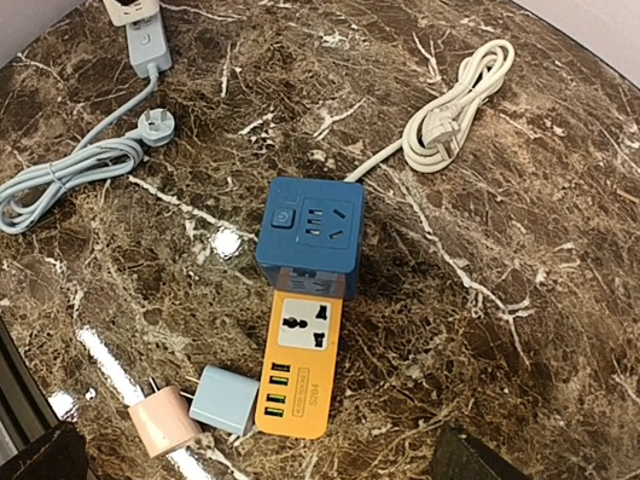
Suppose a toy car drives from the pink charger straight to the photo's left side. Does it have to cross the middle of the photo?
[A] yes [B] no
[B] no

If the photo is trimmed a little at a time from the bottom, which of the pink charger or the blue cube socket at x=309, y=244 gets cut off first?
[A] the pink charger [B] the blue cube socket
[A] the pink charger

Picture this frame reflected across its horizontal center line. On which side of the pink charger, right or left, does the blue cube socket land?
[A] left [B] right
[B] right

